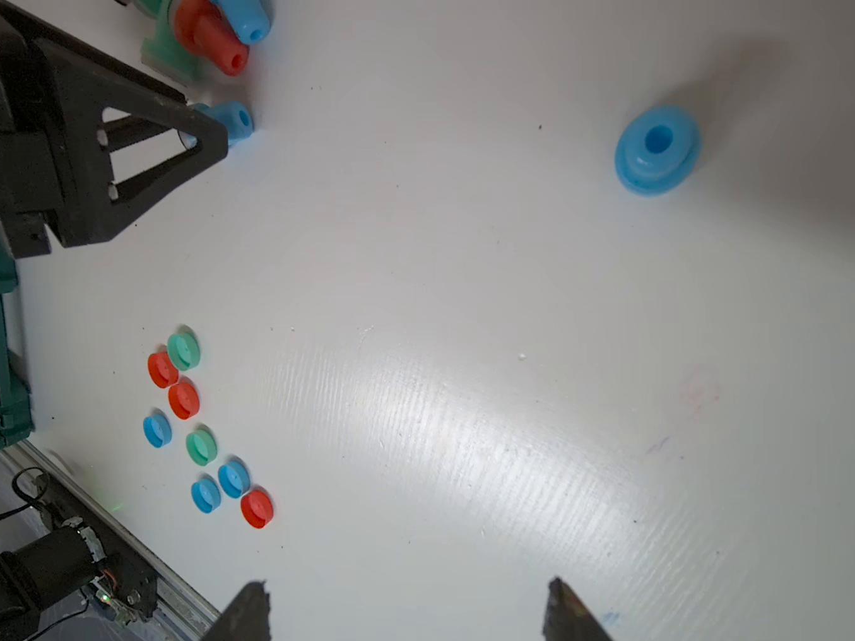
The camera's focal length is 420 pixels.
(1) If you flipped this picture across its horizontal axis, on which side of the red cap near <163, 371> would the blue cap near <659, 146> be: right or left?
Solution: right
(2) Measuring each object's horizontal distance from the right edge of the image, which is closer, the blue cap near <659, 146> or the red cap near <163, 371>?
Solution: the blue cap
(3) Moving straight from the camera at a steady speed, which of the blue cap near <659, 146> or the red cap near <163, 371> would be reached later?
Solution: the red cap
